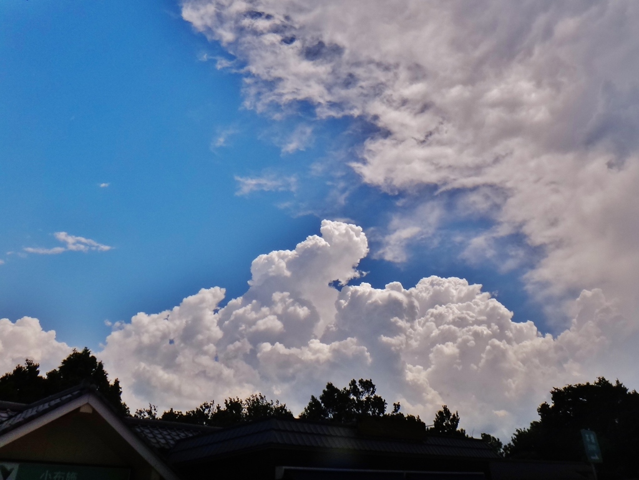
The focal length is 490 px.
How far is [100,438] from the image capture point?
1388 cm

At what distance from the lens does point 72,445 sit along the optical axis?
43.9ft

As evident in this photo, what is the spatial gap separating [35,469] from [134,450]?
2377mm

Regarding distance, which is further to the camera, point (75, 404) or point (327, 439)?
point (327, 439)

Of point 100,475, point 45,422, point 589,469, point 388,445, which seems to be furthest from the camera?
point 589,469

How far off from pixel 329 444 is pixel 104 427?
20.6 ft

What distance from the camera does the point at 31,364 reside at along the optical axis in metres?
62.3

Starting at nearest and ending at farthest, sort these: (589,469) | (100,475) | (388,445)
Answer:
(100,475), (388,445), (589,469)

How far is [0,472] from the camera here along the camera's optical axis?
11977 millimetres

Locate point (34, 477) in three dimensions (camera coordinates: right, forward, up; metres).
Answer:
(-7.26, 12.48, -6.04)

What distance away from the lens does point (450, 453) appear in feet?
60.1

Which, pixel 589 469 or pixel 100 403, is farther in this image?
pixel 589 469

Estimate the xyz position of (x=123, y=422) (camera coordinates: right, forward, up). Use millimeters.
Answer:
(-5130, 12836, -4779)

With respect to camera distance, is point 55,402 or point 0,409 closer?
point 55,402

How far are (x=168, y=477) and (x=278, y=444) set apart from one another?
131 inches

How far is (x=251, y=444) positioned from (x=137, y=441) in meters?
2.99

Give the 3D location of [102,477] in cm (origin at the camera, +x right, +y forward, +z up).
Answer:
(-607, 1370, -661)

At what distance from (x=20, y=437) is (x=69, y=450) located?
1995mm

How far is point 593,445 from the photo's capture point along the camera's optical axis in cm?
2489

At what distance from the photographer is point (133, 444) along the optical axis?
12852 millimetres

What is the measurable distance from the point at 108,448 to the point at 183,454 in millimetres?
2246

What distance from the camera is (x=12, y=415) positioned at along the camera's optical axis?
1410 centimetres

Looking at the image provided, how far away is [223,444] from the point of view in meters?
14.2
